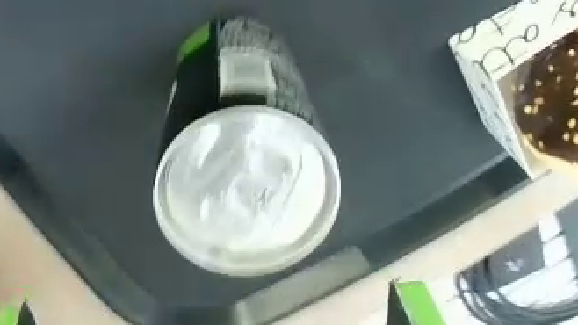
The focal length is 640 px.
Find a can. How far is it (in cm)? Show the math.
Pixel: (248, 174)
Edges: (162, 133), (335, 163)
Size in the image = √((335 − 162)² + (163 − 133)²) = 176 px
Real size ≈ 4.9 cm
Distance from the camera = focal length × real size / size in the image = 640 × 4.9 / 176 = 17.8 cm
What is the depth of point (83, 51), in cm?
27.9
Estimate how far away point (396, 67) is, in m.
0.279
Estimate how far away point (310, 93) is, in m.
0.284
